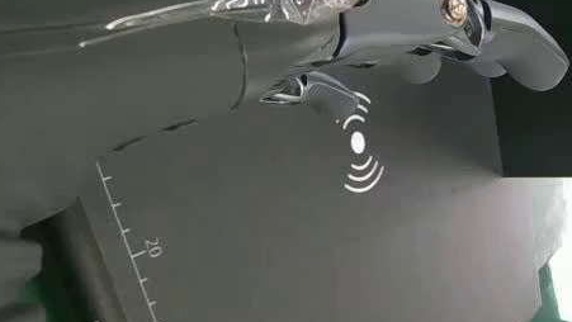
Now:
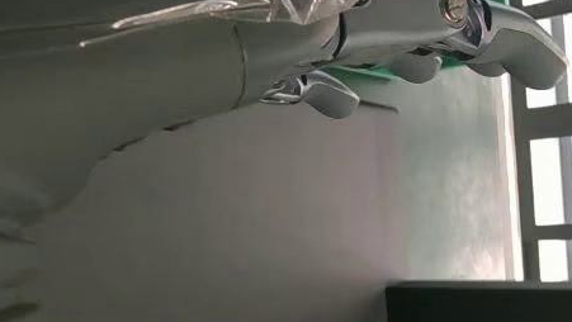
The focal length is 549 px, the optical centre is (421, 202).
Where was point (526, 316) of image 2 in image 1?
out of view
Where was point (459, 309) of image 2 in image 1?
out of view
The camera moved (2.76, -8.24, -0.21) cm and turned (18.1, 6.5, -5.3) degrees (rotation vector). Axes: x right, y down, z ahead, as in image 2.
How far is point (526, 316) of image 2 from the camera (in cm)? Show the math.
In image 1: out of view, so can't triangulate
Depth ~ 35.3 cm
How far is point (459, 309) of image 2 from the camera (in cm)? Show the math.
In image 1: out of view, so can't triangulate
Depth ~ 37.5 cm
